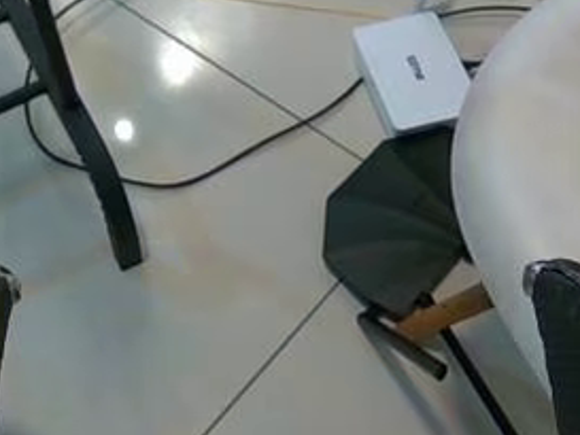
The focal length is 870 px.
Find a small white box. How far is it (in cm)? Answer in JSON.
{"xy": [413, 68], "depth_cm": 95.8}
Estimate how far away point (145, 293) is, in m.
0.87
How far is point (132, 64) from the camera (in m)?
1.02
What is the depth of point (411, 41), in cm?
98.4
